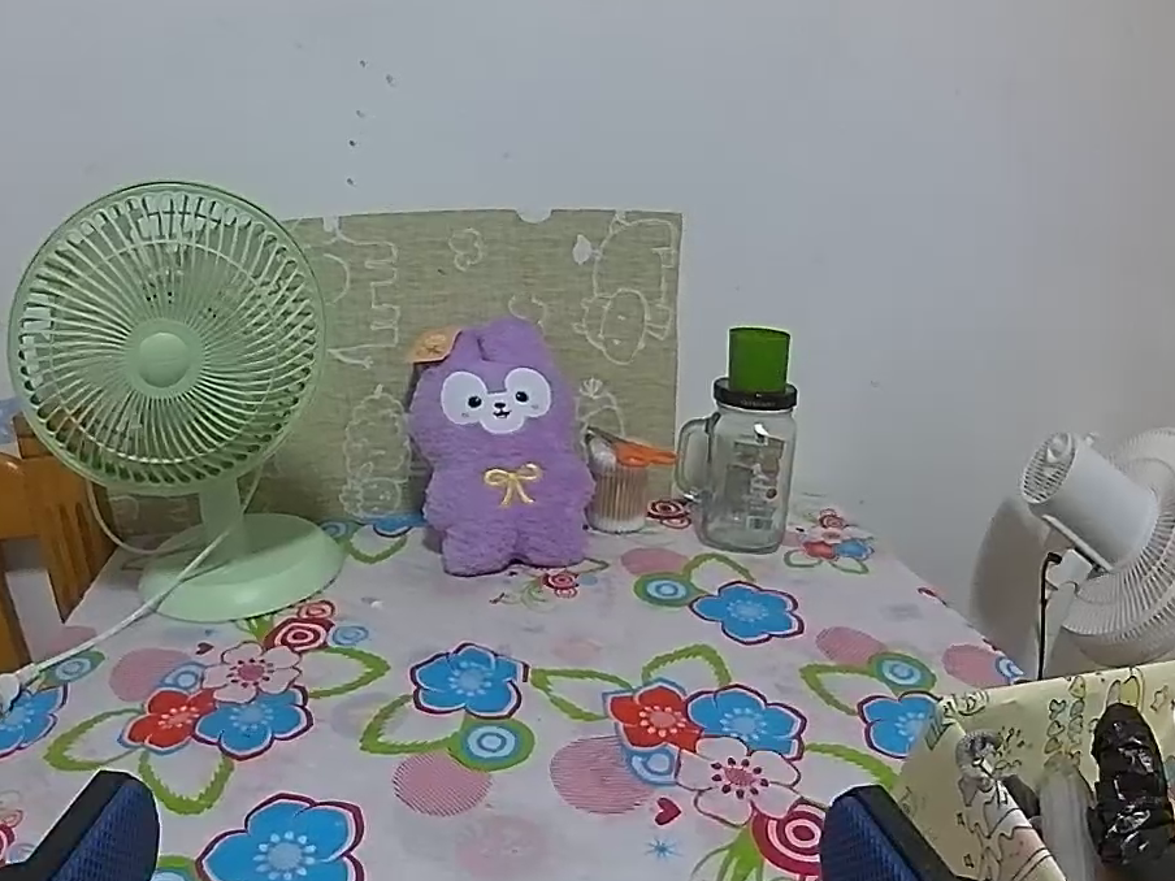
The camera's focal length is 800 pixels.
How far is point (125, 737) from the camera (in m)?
0.452
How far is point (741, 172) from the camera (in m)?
0.666
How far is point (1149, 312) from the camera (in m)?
0.751
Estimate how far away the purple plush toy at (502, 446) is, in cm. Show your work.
Physical span ~ 12.1 cm
Opposite edges: (428, 459), (574, 434)
Span in the image = sqrt((574 - 428)**2 + (459 - 434)**2) = 148 px
Distance = focal length * physical span / span in the image = 800 * 12.1 / 148 = 65.4 cm
